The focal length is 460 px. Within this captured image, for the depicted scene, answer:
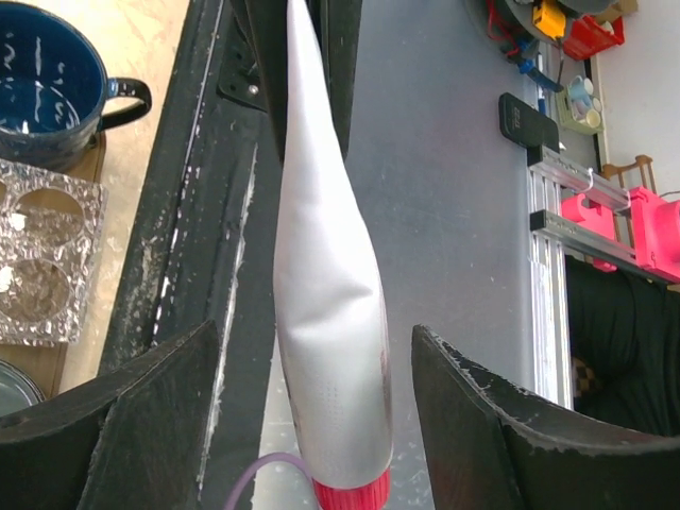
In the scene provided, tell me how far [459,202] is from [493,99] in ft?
0.701

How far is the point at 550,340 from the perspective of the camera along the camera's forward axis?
668 millimetres

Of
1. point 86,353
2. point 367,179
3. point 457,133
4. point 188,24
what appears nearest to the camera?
point 86,353

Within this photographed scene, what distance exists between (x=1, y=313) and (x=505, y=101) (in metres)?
0.702

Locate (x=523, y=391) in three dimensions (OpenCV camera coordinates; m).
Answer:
(0.036, 0.027, 0.091)

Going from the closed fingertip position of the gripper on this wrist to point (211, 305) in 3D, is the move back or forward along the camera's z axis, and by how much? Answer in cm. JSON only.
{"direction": "forward", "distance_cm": 26.7}

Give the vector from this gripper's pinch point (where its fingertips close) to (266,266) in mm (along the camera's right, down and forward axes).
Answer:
(-64, -14, 302)

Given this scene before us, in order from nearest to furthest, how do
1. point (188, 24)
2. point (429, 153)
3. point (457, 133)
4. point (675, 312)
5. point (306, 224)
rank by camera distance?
point (306, 224) → point (188, 24) → point (429, 153) → point (457, 133) → point (675, 312)

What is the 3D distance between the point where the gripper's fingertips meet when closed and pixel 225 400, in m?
0.289

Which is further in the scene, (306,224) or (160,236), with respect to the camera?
(160,236)

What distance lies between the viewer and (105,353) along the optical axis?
0.367m

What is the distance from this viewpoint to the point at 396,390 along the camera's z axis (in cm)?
50.2

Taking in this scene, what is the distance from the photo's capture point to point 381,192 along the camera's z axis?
1.816 feet

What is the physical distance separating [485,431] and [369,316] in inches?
1.87

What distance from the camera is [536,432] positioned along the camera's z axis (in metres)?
0.065

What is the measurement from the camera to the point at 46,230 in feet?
0.883

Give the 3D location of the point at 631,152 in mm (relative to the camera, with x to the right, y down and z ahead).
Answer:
(1524, -536, 2390)

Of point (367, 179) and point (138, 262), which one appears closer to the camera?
point (138, 262)

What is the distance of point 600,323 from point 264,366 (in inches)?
27.64

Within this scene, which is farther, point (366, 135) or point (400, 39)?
point (400, 39)

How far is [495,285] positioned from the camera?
631mm

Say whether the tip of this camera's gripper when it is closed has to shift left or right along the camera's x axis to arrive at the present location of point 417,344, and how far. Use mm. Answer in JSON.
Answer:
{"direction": "right", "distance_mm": 31}

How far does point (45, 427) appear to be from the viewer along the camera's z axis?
0.223 ft

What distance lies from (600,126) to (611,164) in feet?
0.708

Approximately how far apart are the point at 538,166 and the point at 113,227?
0.624 meters

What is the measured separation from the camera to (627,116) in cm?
244.4

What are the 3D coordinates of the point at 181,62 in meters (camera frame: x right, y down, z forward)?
(-0.159, -0.193, 0.456)
